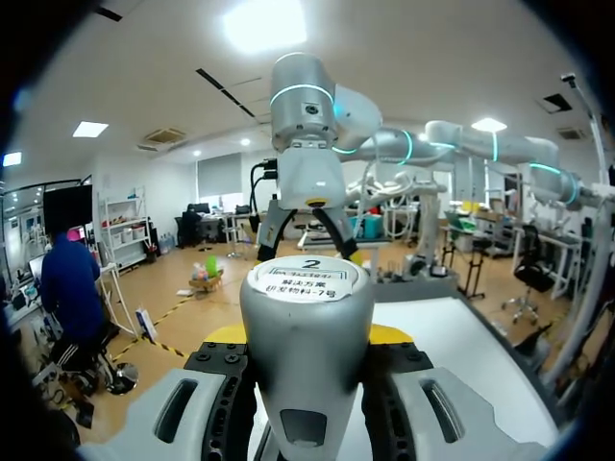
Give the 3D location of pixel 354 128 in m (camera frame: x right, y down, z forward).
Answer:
(0.071, -0.189, 0.309)

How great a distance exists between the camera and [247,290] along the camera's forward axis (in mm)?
67

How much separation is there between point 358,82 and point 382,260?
273.6cm

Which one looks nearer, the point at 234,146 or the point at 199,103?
the point at 199,103

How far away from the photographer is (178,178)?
4.53 m

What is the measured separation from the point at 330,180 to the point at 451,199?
16.737 feet

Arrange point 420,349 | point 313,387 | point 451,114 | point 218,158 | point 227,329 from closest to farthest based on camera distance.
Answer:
point 313,387 < point 227,329 < point 420,349 < point 451,114 < point 218,158

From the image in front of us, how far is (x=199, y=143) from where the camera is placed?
142.56 inches

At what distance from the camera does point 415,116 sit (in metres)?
2.97

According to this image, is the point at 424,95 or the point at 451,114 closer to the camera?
the point at 424,95

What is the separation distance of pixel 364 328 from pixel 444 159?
62.2 centimetres

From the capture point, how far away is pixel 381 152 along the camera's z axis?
43.4 centimetres

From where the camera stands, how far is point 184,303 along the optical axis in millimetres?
2014

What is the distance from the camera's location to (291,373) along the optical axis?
0.06 metres

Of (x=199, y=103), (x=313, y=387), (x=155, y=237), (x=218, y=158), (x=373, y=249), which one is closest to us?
(x=313, y=387)

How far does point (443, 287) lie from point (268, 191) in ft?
16.23

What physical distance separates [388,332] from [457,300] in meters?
0.66

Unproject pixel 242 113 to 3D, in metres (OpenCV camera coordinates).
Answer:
(-1.187, -2.106, 2.839)

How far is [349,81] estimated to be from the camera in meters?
2.05

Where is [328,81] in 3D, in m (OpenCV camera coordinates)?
(0.025, -0.251, 0.254)

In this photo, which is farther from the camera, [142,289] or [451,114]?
[451,114]

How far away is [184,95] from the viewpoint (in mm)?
1775

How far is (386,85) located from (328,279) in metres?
3.08
